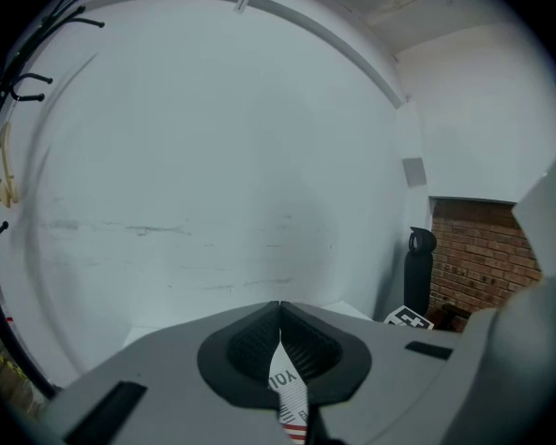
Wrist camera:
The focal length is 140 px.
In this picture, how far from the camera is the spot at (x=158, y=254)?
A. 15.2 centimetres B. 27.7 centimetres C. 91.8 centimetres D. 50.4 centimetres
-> B.
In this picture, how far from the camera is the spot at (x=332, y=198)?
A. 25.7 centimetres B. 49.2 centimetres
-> B.
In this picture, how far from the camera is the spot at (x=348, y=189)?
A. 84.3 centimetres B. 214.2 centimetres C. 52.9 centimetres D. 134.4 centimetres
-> C.
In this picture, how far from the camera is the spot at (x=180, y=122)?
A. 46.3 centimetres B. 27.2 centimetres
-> B.
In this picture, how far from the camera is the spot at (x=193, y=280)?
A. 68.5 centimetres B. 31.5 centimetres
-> B.
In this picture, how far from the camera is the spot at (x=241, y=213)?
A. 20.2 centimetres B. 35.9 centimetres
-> B.
